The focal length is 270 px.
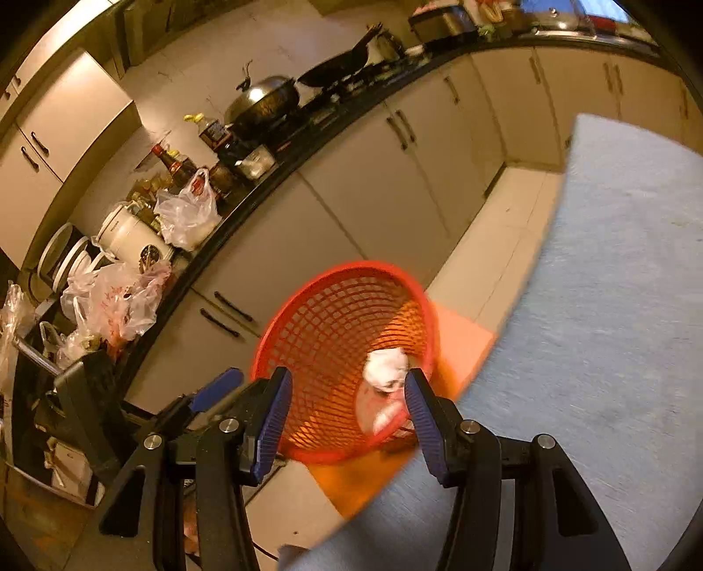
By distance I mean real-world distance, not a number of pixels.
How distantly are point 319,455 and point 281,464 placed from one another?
3.480 feet

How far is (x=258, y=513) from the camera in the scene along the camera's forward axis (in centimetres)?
94.0

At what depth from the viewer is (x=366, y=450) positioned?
0.556 ft

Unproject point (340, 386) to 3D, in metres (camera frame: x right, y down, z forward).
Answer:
(-0.009, 0.122, 0.379)

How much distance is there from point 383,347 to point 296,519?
1.00 m

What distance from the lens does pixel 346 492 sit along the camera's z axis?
31.8cm

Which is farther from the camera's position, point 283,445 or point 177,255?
point 177,255

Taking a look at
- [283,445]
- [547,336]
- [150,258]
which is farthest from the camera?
[150,258]

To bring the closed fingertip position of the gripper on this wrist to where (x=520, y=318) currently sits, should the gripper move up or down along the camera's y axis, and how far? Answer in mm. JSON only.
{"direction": "up", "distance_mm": 26}

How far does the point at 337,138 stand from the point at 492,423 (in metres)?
0.75

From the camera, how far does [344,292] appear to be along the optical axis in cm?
32.1

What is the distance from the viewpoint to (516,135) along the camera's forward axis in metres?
1.03

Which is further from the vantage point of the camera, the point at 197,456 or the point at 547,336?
the point at 547,336

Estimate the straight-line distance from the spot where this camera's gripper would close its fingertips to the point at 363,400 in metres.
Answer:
0.28

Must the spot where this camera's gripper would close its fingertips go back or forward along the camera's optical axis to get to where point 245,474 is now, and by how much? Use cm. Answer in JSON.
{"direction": "back", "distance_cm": 6.8}

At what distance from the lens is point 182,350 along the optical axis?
59.9 centimetres

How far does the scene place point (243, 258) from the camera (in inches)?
24.60

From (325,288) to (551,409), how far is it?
0.26 meters

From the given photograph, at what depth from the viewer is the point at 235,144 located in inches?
24.82

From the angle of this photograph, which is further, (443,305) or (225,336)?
(443,305)

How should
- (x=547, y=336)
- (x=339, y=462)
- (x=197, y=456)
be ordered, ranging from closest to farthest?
(x=197, y=456) < (x=547, y=336) < (x=339, y=462)

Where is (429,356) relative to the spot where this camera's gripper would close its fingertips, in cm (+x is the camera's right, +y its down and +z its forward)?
(5.8, 0.2, 5.4)

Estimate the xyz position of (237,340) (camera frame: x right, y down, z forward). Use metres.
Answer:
(-0.296, 0.102, 0.689)

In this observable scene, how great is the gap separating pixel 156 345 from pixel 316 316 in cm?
49.8

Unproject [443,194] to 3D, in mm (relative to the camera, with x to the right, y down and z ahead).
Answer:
(398, -444, 991)

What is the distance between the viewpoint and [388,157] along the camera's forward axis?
0.77 m

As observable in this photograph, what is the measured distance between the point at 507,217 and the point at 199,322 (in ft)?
4.41
